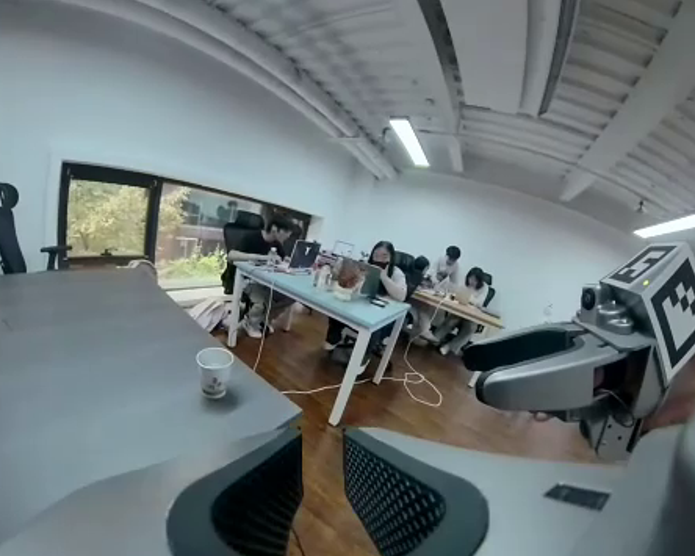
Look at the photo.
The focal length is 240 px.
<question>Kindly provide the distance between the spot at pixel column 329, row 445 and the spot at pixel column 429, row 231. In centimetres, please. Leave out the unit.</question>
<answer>374.1</answer>
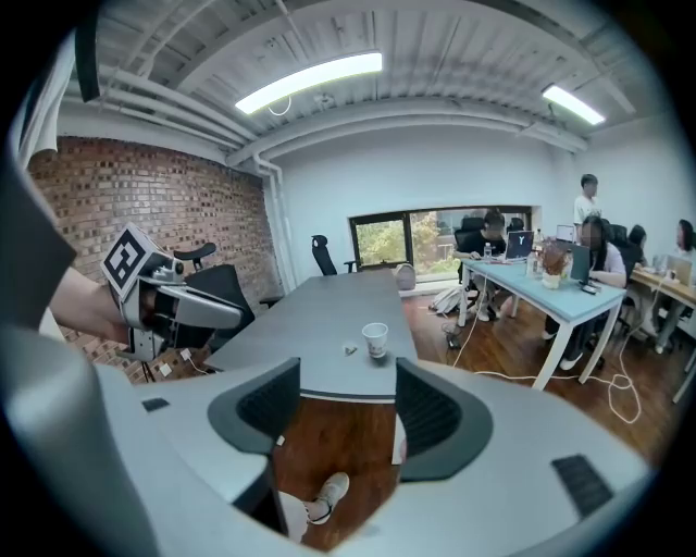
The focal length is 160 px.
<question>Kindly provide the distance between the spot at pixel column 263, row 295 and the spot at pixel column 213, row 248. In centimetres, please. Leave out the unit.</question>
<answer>132.4</answer>
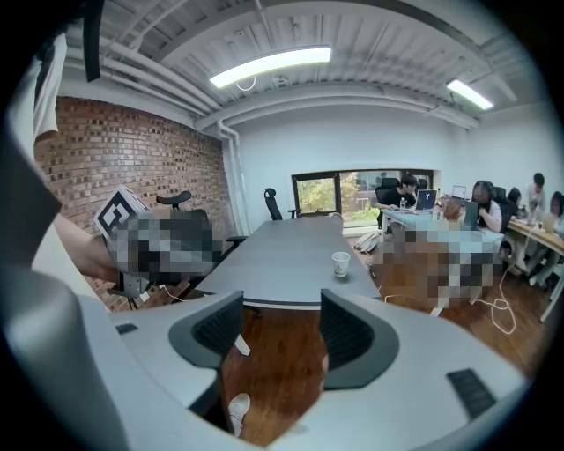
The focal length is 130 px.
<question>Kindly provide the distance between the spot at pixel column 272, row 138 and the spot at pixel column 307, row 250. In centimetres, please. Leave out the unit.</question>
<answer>226.8</answer>
